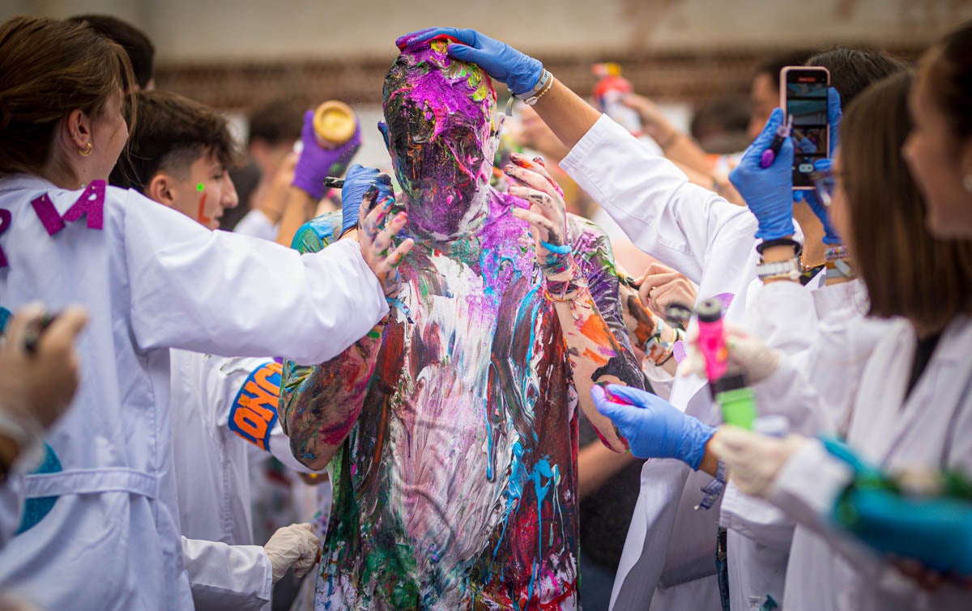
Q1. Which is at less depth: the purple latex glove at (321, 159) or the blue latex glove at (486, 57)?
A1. the blue latex glove

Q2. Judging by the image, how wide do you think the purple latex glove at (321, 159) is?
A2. 0.11 meters

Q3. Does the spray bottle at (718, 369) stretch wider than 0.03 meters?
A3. yes

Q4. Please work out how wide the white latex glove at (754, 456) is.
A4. 0.09 meters

